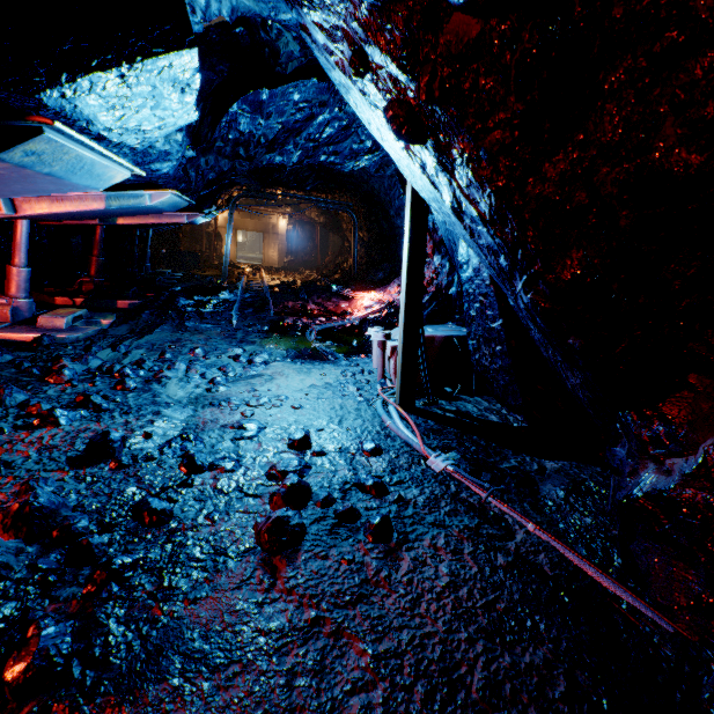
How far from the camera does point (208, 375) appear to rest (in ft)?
15.8

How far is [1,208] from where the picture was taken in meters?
4.56

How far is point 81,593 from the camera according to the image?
5.85 ft

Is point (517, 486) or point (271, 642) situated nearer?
point (271, 642)

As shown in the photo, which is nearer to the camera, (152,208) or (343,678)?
(343,678)

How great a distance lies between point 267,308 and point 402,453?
788 centimetres

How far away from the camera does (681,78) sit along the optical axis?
112 centimetres

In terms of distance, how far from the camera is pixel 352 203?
15155 millimetres

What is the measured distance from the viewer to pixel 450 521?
2.53 metres

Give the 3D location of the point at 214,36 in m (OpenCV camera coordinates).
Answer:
(-2.38, -5.37, 6.27)

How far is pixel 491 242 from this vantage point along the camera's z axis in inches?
77.3

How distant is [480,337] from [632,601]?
8.73 ft

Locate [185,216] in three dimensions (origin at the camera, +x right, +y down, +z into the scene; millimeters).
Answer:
(-3551, -2905, 7765)

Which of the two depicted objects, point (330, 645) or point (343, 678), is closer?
point (343, 678)

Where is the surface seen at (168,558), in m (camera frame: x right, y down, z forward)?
(-1.02, 1.09, 2.01)

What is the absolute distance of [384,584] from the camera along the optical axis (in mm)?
1992

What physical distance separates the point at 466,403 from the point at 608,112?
3.69m

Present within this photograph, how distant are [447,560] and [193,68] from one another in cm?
361

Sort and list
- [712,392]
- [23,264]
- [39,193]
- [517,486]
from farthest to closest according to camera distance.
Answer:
1. [23,264]
2. [39,193]
3. [517,486]
4. [712,392]

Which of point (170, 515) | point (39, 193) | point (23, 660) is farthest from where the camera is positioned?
point (39, 193)

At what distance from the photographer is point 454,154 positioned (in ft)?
5.60

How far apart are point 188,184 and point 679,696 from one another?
27.2 ft

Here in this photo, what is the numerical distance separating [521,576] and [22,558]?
2.67m
